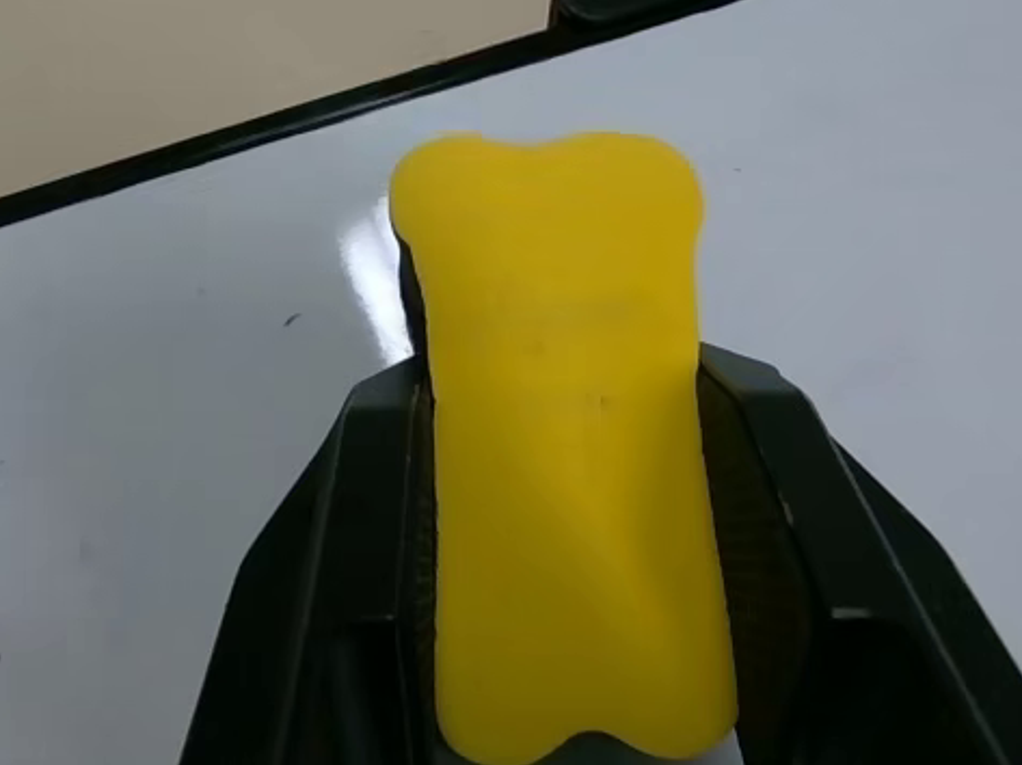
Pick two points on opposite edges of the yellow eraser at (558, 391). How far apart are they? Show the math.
Physical span ≈ 6.1 cm
Endpoints: (542, 146), (582, 732)
Apparent span = √((582 - 542)² + (732 - 146)²) = 587 px
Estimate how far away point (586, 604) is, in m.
0.08
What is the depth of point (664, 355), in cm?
9.0
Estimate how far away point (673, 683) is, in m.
0.08
